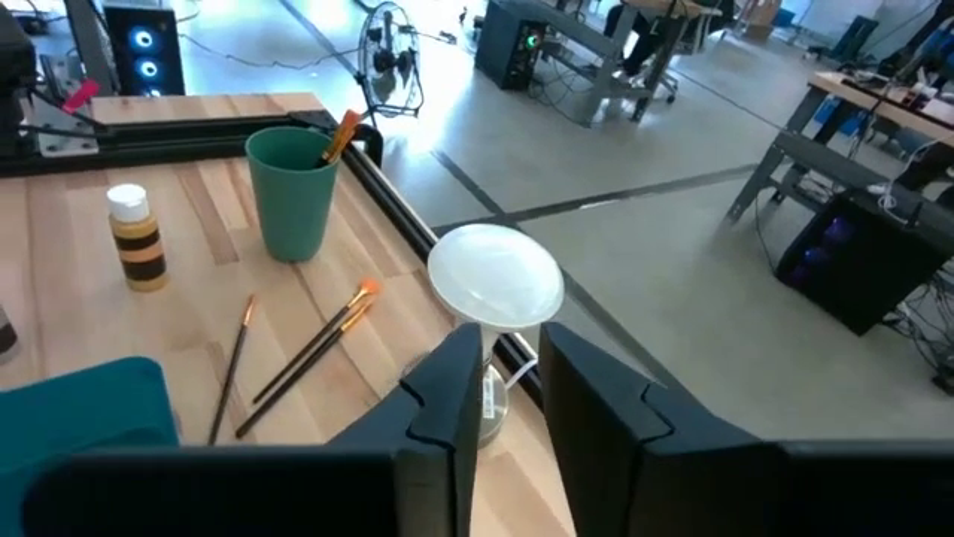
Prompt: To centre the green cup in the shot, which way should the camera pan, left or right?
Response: Left.

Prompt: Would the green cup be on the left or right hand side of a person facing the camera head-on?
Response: Right.

